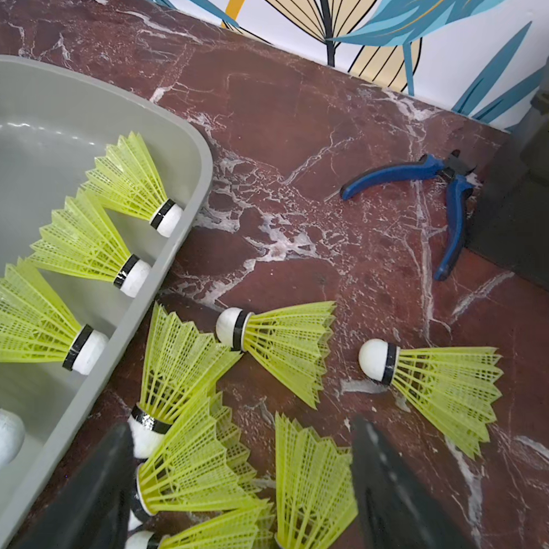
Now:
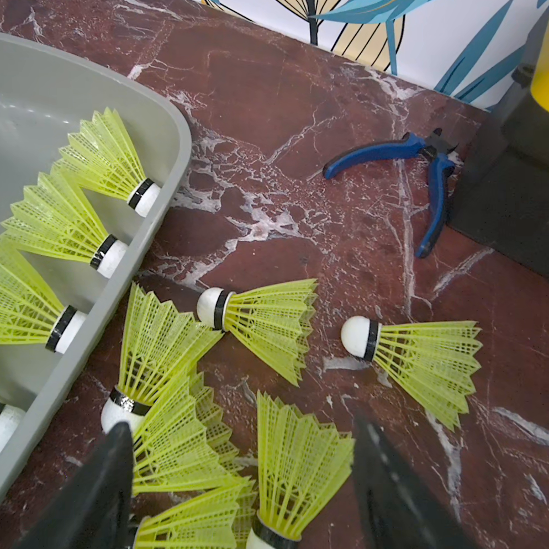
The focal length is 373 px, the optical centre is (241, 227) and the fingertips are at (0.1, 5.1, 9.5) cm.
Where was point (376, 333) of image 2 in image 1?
[394, 357]
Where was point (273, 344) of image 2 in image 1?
[291, 366]
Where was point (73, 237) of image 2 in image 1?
[98, 257]
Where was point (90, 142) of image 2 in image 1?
[115, 165]
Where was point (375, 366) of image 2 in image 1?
[393, 390]
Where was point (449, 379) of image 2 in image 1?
[469, 406]
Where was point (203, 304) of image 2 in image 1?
[222, 324]
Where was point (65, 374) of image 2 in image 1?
[91, 392]
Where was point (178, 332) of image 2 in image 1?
[198, 352]
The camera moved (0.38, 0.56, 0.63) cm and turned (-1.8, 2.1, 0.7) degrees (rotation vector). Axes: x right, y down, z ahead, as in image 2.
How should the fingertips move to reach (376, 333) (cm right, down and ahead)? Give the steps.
In image 1: (394, 357)
Lens distortion: small
Without the rotation = (394, 357) rotated by (1.8, -2.1, -0.7) degrees = (378, 341)
Shift in y = 341 - 333 = 8 px, too small to triangulate
Depth ~ 24.8 cm
Right of the camera ~ 9.0 cm
Down from the camera ~ 6.6 cm
Offset = (right, down, depth) - fingertips = (9.0, 6.6, 24.8) - (0.1, 5.1, 9.5) = (8.9, 1.5, 15.3) cm
Between the fingers? no
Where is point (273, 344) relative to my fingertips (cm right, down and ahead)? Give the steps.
In image 1: (291, 366)
Lens distortion: small
Without the rotation = (291, 366) rotated by (1.8, -2.1, -0.7) degrees = (278, 352)
Shift in y = 352 - 344 = 8 px, too small to triangulate
Depth ~ 21.8 cm
Right of the camera ~ 1.9 cm
Down from the camera ~ 6.4 cm
Offset = (right, down, depth) - fingertips = (1.9, 6.4, 21.8) - (0.1, 5.1, 9.5) = (1.8, 1.3, 12.3) cm
Between the fingers? no
